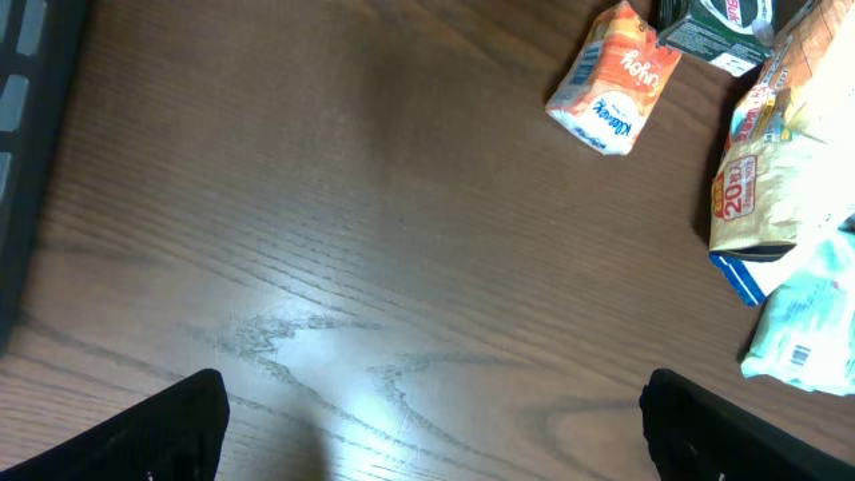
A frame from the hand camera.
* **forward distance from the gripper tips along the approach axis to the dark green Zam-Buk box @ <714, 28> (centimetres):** 19.3
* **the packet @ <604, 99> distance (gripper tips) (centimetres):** 21.2
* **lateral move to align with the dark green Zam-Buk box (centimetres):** right: 15.6
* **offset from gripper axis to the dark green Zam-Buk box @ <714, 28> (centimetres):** right: 15.6 and up: 7.3
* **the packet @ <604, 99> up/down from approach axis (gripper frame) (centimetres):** up: 3.7
